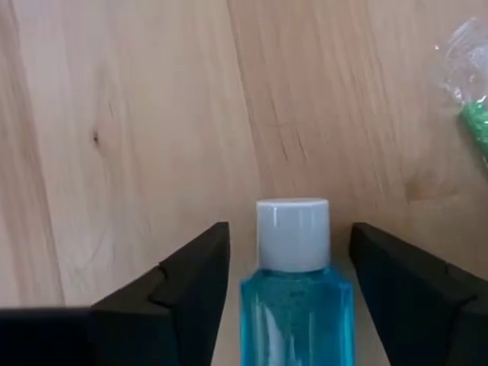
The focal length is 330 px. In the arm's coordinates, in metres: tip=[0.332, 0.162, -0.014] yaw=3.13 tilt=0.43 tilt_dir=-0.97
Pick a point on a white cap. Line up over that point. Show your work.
White cap: pixel (292, 219)
Where the gripper would land: (297, 236)
Offset right in the image ≈ 0.002 m
Offset up in the image ≈ 0.008 m
Image right, in the arm's axes = (cos(yaw), sin(yaw)) = (cos(3.13), sin(3.13)) = (-1.000, 0.012)
Image up, in the arm's axes = (-sin(yaw), cos(yaw)) = (-0.012, -1.000)
Move = offset right × image right + offset up × image up = 0.002 × (-1.000, 0.012) + 0.008 × (-0.012, -1.000) = (-0.002, -0.008) m
New position = tip + move = (0.332, 0.162) + (-0.002, -0.008) = (0.330, 0.154) m
Distance to move = √((-0.002)² + (-0.008)²) = 0.008 m
Lined up to begin with (within 0.02 m)? 0.008 < 0.02, so yes
